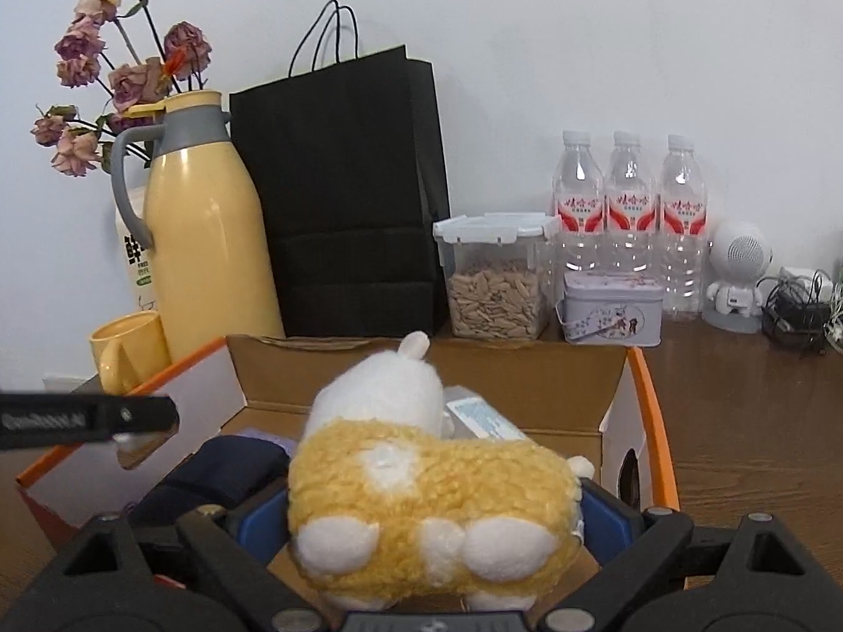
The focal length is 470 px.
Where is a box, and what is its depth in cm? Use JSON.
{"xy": [495, 257], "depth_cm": 45.0}
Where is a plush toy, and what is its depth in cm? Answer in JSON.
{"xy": [398, 512], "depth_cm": 10.2}
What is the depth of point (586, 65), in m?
0.445
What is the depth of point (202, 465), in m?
0.260
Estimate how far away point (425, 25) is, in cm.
46.6
